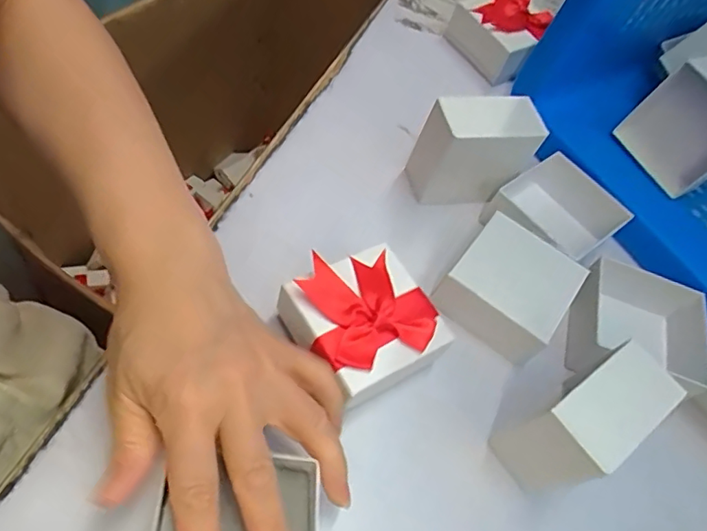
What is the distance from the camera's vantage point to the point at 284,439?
24.0cm

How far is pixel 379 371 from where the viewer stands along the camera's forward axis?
27.1 cm

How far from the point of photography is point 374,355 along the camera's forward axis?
0.891 ft

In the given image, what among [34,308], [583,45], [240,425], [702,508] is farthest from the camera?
[583,45]

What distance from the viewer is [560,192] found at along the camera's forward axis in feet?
1.32

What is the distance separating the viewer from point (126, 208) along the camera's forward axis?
250mm

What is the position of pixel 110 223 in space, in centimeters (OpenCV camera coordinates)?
(-11.7, -2.0, 25.0)

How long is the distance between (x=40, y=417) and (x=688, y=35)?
54.4 cm

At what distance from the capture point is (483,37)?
0.47 meters

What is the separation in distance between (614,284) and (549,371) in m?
0.08

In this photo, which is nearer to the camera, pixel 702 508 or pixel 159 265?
pixel 159 265

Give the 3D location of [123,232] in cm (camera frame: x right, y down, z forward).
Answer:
(-11.0, -1.6, 24.8)

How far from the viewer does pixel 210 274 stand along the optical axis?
25.6 centimetres

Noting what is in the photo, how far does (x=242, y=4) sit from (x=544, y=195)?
0.89m

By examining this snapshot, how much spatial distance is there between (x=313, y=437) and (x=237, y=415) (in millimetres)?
39

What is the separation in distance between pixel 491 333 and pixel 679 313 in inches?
5.39

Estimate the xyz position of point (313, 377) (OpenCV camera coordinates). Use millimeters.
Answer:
(-20, 54, 256)

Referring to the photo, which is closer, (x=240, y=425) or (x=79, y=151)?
(x=240, y=425)

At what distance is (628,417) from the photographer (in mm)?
250

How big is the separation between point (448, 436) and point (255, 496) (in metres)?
0.12

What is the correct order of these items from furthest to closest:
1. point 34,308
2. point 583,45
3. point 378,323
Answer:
1. point 583,45
2. point 34,308
3. point 378,323

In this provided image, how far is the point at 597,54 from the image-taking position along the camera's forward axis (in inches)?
17.76

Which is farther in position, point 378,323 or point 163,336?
point 378,323
